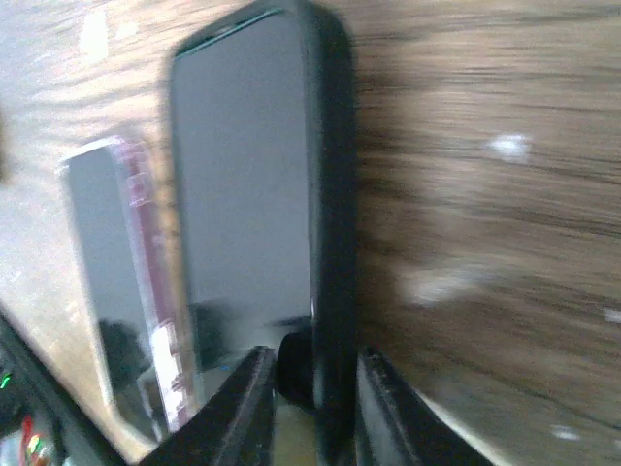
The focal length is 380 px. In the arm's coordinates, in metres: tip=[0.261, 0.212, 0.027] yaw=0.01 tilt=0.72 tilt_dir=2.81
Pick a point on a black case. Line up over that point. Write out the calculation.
Black case: pixel (324, 43)
Spot straight below the gripper: (314, 369)
Offset right in the image ≈ 0.006 m
Offset up in the image ≈ 0.074 m
Image right, in the arm's axes = (cos(yaw), sin(yaw)) = (cos(0.01), sin(0.01)) = (1.000, 0.010)
Image up, in the arm's axes = (-sin(yaw), cos(yaw)) = (-0.010, 1.000)
Move = offset right × image right + offset up × image up = 0.006 × (1.000, 0.010) + 0.074 × (-0.010, 1.000) = (0.005, 0.074) m
New position = tip + move = (0.261, 0.212) + (0.005, 0.074) = (0.266, 0.286) m
Length of the move = √(0.005² + 0.074²) = 0.074 m
Lined up already (within 0.02 m)? 0.074 ≥ 0.02, so no
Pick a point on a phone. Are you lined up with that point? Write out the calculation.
Phone: pixel (262, 109)
Spot straight below the gripper: (314, 369)
Offset right in the image ≈ -0.014 m
Offset up in the image ≈ 0.063 m
Image right, in the arm's axes = (cos(yaw), sin(yaw)) = (cos(0.01), sin(0.01)) = (1.000, 0.010)
Image up, in the arm's axes = (-sin(yaw), cos(yaw)) = (-0.010, 1.000)
Move = offset right × image right + offset up × image up = -0.014 × (1.000, 0.010) + 0.063 × (-0.010, 1.000) = (-0.015, 0.063) m
New position = tip + move = (0.261, 0.212) + (-0.015, 0.063) = (0.246, 0.275) m
Length of the move = √((-0.015)² + 0.063²) = 0.065 m
Lined up (within 0.02 m)? 0.065 ≥ 0.02, so no
